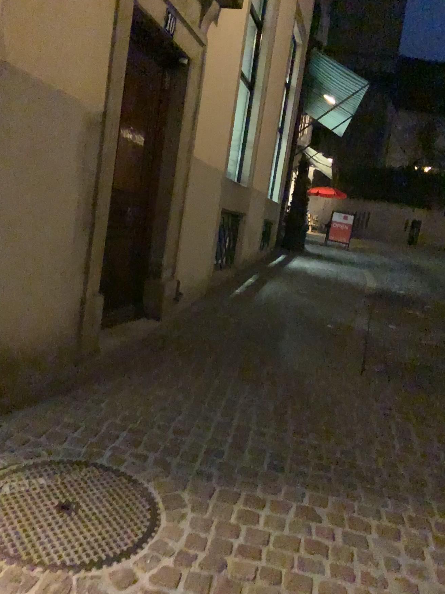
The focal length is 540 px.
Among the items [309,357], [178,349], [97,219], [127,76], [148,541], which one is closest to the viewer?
[148,541]

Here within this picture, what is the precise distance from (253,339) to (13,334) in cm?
233

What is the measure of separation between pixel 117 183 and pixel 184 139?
1204 mm

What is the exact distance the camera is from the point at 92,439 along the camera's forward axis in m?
2.67

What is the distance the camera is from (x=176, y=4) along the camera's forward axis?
13.7 feet

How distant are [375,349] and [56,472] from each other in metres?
3.28

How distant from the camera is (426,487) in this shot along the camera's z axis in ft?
8.63

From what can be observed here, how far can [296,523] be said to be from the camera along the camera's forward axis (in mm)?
2234

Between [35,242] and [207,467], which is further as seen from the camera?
[35,242]

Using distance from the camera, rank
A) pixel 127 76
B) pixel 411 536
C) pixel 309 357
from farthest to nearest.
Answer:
pixel 309 357 > pixel 127 76 > pixel 411 536

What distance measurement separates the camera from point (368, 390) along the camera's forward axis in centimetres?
387

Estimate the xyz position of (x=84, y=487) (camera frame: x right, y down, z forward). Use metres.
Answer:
(-0.57, 0.79, 2.28)

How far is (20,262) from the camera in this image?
8.85 feet

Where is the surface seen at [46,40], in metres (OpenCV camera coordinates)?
(-0.85, -1.24, 2.58)

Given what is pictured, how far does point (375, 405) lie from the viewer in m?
3.60

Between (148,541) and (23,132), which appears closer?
(148,541)

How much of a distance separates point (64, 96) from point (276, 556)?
2.40 m

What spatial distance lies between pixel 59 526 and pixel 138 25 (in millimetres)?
3186

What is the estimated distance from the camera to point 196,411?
3.18 m

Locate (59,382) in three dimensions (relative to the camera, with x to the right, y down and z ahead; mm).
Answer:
(-951, 499, 3173)

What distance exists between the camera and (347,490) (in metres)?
2.53

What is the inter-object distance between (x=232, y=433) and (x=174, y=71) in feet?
10.3

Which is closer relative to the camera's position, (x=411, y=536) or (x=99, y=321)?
(x=411, y=536)
